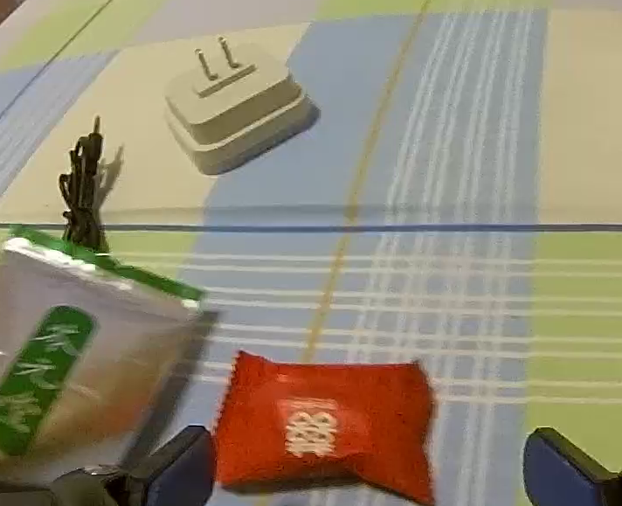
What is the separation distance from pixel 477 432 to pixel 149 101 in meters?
0.277

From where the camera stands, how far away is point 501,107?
0.950ft

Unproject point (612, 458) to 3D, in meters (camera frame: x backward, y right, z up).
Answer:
(-0.170, 0.087, -0.059)

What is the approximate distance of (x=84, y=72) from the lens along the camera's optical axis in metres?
0.434

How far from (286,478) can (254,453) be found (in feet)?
0.042

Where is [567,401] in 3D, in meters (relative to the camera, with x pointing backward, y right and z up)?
(-0.187, 0.078, -0.045)

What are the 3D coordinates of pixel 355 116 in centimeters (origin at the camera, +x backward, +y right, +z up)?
(-31.2, 2.1, 6.6)

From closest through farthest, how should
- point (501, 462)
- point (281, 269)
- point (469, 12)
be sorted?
point (501, 462)
point (281, 269)
point (469, 12)

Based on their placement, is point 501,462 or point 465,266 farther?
point 465,266

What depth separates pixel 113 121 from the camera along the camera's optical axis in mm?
375

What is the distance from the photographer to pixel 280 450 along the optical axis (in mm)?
185

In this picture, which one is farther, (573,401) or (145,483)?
(573,401)

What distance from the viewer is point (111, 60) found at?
434 millimetres

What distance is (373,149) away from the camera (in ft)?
0.959

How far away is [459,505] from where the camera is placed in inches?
6.84

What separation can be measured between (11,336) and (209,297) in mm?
84

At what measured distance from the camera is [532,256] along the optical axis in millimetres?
229

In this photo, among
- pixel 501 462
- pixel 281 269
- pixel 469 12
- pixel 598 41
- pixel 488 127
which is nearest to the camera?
pixel 501 462

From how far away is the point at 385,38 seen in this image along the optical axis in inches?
14.03

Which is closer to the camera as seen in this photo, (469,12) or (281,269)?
(281,269)

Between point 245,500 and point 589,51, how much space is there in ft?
0.875

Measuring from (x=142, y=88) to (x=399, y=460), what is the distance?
29.5 cm
